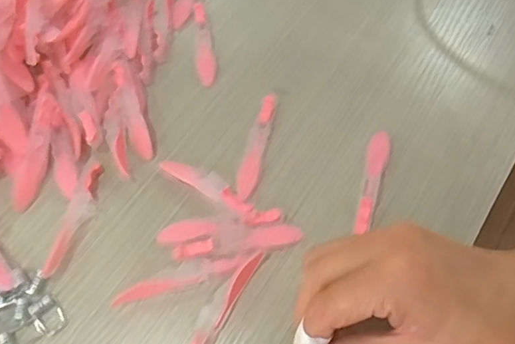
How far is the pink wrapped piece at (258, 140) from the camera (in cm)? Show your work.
Edge pixels: (273, 94), (241, 199)
Real size ≈ 7.5 cm
Size in pixels = √((273 − 241)² + (199 − 94)²) = 110 px
Focal length ≈ 500 px
Depth = focal length × real size / size in pixels = 500 × 7.5 / 110 = 34.1 cm
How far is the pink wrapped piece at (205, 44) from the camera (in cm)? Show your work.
Edge pixels: (202, 3), (206, 86)
Real size ≈ 6.6 cm
Size in pixels = √((206 − 202)² + (86 − 3)²) = 83 px
Depth = focal length × real size / size in pixels = 500 × 6.6 / 83 = 39.8 cm
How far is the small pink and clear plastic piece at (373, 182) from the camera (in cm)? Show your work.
Edge pixels: (382, 130), (364, 232)
Real size ≈ 6.7 cm
Size in pixels = √((382 − 364)² + (232 − 130)²) = 104 px
Depth = focal length × real size / size in pixels = 500 × 6.7 / 104 = 32.2 cm
